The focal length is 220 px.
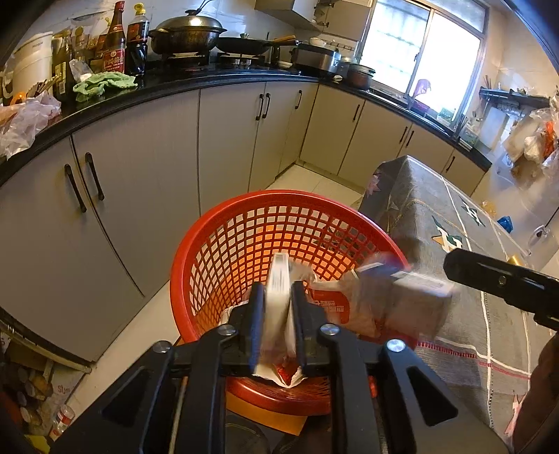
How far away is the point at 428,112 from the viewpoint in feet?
4.547

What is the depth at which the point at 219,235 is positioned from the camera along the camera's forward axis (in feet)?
0.657

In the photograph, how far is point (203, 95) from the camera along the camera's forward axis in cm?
52.3

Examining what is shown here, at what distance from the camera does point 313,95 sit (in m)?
1.294

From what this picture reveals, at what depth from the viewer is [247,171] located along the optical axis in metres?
1.064

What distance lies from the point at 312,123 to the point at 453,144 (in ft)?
3.597

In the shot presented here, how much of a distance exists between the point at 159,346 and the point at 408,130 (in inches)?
64.80

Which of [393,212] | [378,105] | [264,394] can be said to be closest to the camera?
[264,394]

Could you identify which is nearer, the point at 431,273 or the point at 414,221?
the point at 431,273

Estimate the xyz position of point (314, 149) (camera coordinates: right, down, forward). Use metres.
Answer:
(0.294, -0.668, 1.625)

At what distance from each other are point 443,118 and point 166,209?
2231mm

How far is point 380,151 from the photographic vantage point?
1.367 m

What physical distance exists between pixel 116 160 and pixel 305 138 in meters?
1.480

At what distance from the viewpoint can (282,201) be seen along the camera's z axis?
22.9 cm

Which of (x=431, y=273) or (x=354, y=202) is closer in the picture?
(x=431, y=273)

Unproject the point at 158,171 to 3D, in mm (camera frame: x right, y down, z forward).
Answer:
(-343, -173, 533)

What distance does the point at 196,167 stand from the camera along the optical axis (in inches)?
26.90
